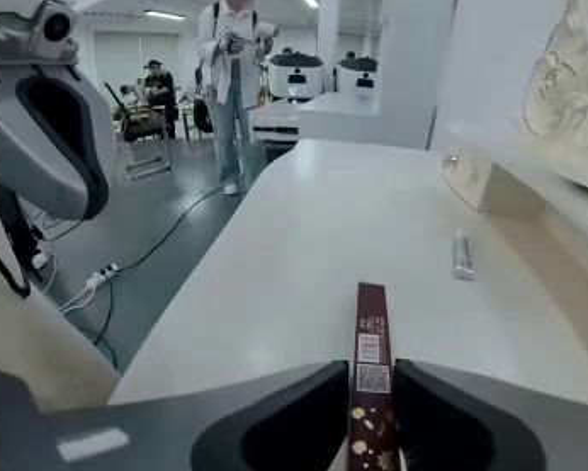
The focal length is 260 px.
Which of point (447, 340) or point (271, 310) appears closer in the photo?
point (447, 340)

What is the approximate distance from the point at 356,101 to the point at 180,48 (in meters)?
4.357

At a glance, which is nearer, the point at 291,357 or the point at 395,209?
the point at 291,357

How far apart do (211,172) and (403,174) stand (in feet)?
8.138

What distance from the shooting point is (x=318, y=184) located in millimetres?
363

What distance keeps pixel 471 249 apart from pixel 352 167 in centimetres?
25.2

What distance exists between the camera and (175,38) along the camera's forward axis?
3.980 meters

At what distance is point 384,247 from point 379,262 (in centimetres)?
2.5

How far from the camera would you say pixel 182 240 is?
1657 millimetres

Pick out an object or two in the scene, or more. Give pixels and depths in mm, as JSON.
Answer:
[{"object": "box", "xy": [369, 369], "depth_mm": 108}]

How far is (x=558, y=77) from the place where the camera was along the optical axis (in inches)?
7.23

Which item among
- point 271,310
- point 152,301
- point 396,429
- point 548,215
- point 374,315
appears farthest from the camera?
point 152,301

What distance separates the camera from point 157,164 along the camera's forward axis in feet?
9.551

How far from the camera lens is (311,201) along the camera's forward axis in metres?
0.317

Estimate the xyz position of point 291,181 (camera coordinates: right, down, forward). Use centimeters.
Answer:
(-0.5, -7.9, 37.7)

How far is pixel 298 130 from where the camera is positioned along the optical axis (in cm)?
115.0

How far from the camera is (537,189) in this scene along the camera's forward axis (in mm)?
145

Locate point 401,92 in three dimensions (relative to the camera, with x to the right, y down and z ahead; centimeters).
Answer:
(40.7, -59.5, 90.4)
